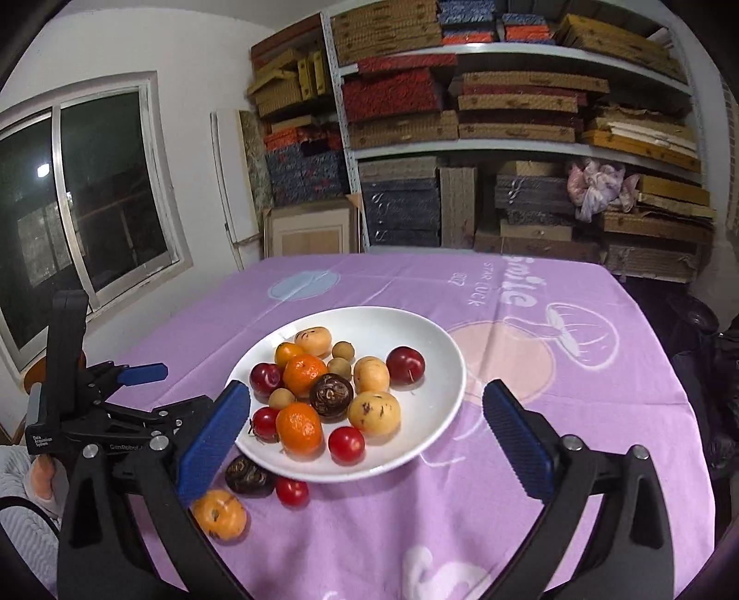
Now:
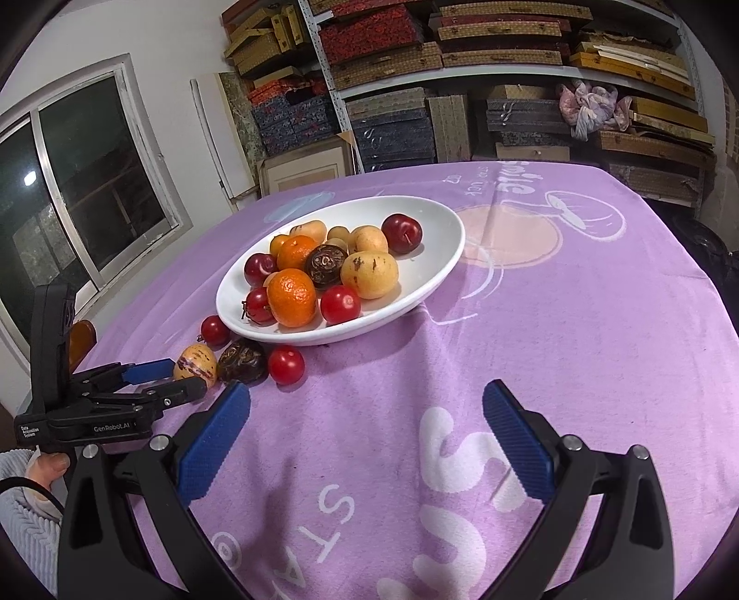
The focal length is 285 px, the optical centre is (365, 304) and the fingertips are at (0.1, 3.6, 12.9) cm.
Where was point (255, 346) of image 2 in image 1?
[263, 470]
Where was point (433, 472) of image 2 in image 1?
[412, 591]
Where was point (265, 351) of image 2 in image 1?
[273, 475]
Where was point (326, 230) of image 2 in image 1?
[331, 342]
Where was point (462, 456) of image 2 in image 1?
[436, 582]
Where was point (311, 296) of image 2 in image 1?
[317, 431]
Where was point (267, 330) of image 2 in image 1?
[274, 449]
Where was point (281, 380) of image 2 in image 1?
[289, 504]
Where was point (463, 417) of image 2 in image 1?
[440, 552]
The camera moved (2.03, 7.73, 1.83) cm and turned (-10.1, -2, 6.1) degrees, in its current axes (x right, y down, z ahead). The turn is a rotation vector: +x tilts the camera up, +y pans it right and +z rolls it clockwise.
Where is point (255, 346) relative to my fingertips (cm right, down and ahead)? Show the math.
Same point in image 1: (263, 470)
Lens distortion: too large to triangulate
Depth ≈ 21.2 cm
Right of the camera ≈ -8.8 cm
Down from the camera ≈ 3.4 cm
From the fingertips = (right, down, depth) − fingertips = (-8.8, 3.4, 21.2) − (0.1, 3.6, 12.9) = (-8.9, -0.2, 8.3) cm
Between the fingers? no
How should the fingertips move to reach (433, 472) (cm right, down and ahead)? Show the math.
Same point in image 1: (412, 591)
Lens distortion: too large to triangulate
Depth ≈ 11.6 cm
Right of the camera ≈ 3.2 cm
Down from the camera ≈ 8.1 cm
From the fingertips = (right, down, depth) − fingertips = (3.2, 8.1, 11.6) − (0.1, 3.6, 12.9) = (3.1, 4.5, -1.3) cm
Between the fingers? no
